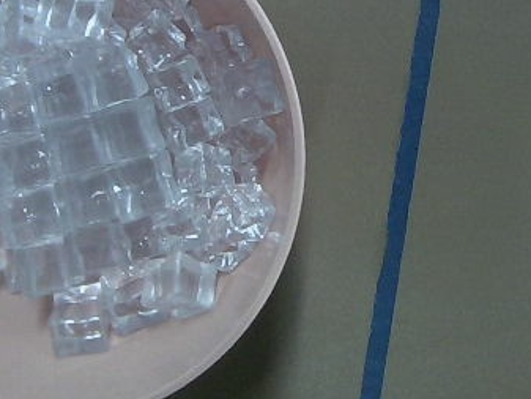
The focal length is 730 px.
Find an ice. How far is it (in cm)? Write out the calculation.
Pixel: (79, 316)
Edges: (74, 287), (83, 353)
Size in pixels = sqrt((83 - 74)^2 + (353 - 287)^2) = 67 px
True size ≈ 2.8 cm
Distance = focal length * true size / size in pixels = 730 * 2.8 / 67 = 30.5 cm
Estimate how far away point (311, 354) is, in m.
0.361
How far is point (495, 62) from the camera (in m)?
0.354
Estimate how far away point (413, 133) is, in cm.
35.7
